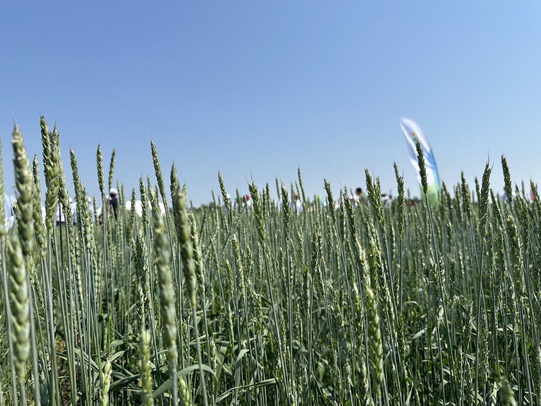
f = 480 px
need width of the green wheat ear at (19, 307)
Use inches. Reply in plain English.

Close to 0.4 in.

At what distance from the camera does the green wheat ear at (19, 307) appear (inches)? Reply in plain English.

11.8 in or so.

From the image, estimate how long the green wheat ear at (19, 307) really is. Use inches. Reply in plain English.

It's 3.7 in long.

